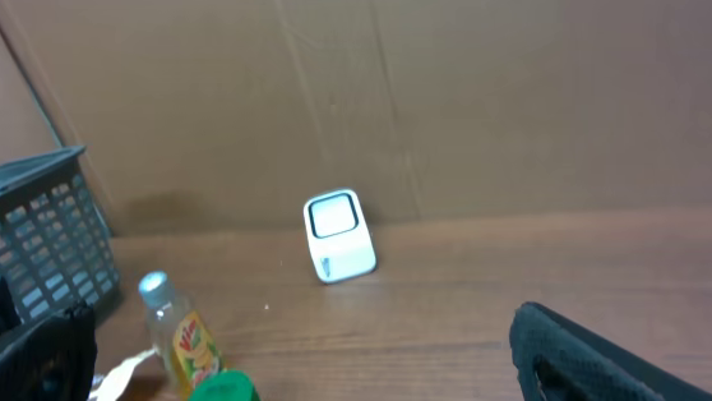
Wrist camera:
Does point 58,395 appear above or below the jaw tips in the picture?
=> below
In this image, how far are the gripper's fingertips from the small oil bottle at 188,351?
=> 16.1 in
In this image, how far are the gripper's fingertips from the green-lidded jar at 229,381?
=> 13.4 in
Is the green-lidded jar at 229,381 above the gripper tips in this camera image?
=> no
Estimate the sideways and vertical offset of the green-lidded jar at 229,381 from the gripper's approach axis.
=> left 3.2 in, then down 10.6 in
